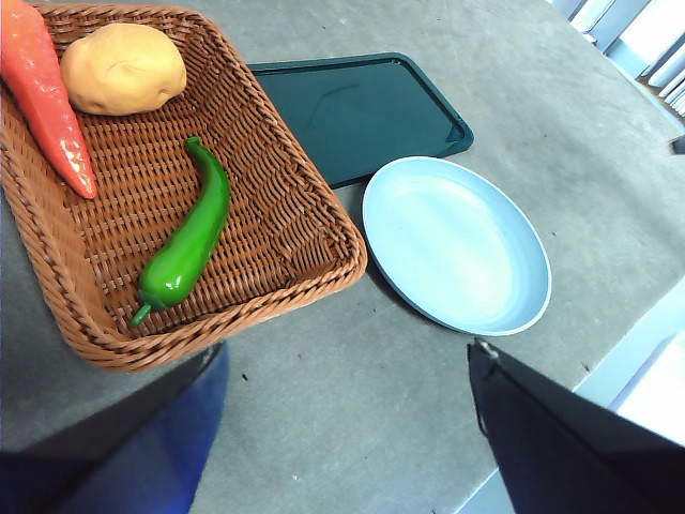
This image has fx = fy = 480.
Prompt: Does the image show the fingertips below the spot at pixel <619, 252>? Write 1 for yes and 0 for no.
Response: 1

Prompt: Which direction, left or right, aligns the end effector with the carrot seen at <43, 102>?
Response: left

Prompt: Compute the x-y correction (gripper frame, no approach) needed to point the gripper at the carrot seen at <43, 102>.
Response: 20 cm left, 5 cm up

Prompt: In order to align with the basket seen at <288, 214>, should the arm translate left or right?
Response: left

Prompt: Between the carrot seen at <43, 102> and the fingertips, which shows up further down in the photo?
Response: the fingertips

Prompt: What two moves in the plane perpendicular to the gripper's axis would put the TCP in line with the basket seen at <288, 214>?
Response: 5 cm left, 3 cm down

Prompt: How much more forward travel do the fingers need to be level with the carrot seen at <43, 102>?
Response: 23 cm

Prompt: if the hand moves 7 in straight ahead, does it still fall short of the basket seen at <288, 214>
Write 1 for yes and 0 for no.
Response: 1

